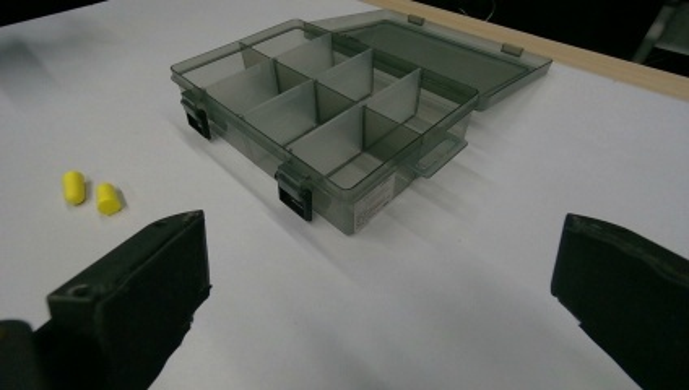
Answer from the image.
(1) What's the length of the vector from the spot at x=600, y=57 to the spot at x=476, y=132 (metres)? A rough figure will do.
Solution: 0.18 m.
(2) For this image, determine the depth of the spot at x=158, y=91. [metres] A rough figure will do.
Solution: 0.33 m.
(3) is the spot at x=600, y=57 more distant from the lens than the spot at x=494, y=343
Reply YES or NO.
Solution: YES.
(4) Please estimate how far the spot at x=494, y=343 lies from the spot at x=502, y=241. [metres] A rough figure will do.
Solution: 0.06 m.
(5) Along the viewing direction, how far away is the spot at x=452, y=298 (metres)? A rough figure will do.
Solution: 0.18 m.
